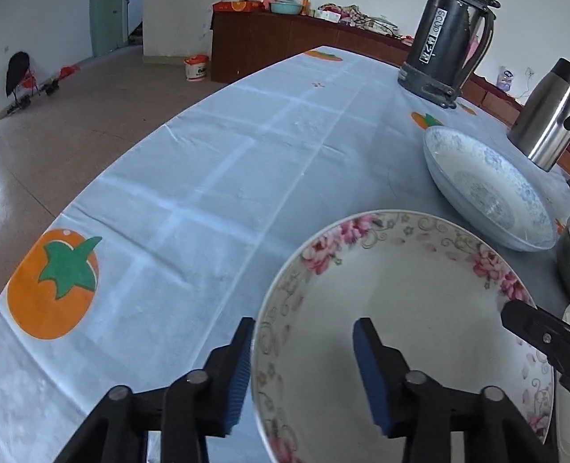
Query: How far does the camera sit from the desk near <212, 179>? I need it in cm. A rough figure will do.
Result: 19 centimetres.
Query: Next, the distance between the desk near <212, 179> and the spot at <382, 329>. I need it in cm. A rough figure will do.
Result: 15 centimetres.
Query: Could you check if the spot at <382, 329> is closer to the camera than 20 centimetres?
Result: Yes.
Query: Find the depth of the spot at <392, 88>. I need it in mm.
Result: 416 millimetres.
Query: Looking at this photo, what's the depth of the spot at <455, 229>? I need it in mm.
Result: 147 millimetres.
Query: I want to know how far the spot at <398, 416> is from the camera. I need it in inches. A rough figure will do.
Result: 2 inches.
